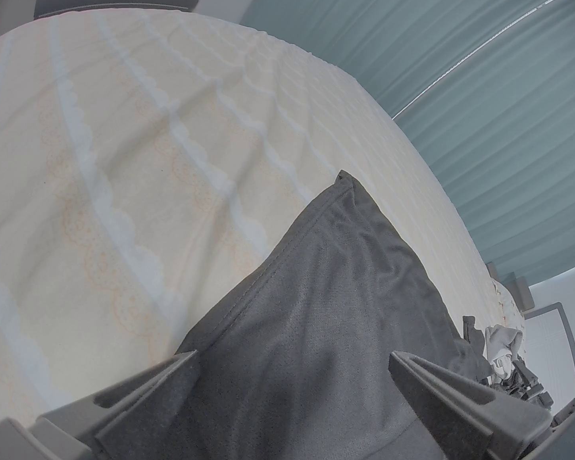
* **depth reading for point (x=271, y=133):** 0.216 metres.
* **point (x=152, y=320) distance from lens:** 0.084 metres.
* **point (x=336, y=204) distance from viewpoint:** 0.209 metres.
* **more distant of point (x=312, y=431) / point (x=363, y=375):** Point (x=363, y=375).
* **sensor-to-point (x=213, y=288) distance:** 0.110 metres.
